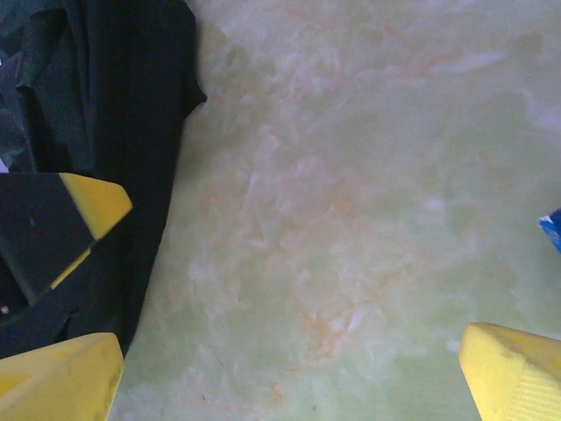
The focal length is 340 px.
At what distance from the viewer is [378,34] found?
0.625 feet

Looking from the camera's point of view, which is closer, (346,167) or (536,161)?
(536,161)

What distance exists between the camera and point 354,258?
0.18 meters

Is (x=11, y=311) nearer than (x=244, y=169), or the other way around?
(x=11, y=311)

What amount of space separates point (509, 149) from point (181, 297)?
23.4cm

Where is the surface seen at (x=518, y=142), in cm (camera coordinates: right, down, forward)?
(9.9, -2.9, 14.2)

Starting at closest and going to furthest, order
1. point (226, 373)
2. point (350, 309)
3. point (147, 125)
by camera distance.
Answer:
point (350, 309) → point (226, 373) → point (147, 125)

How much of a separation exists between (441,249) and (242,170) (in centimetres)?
14.2

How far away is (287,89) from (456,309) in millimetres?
165

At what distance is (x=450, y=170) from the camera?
6.19 inches

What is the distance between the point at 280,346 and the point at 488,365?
0.14 metres

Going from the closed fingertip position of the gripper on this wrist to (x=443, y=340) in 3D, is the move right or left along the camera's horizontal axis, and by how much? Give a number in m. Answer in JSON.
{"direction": "right", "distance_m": 0.069}

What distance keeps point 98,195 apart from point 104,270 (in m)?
0.12

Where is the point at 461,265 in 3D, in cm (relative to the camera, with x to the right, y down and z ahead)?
(7.8, 2.4, 14.8)

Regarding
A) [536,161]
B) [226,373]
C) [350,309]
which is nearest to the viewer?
[536,161]

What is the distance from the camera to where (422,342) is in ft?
0.51

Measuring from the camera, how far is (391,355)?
0.16 metres

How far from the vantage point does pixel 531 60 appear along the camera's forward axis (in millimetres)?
143

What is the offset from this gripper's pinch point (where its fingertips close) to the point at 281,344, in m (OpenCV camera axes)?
(-0.002, 0.042, 0.108)

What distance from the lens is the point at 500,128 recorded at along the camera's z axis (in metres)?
0.15

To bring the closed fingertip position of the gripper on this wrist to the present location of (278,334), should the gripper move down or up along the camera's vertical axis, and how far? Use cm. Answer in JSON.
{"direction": "down", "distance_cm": 3.7}

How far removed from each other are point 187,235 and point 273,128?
0.11 meters

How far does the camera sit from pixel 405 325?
16.0 cm

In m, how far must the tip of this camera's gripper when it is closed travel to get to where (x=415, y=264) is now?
0.09

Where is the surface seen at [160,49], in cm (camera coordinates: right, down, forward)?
(-9.8, -12.9, 27.1)

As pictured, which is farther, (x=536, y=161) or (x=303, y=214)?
(x=303, y=214)

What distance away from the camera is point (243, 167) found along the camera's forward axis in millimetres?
243
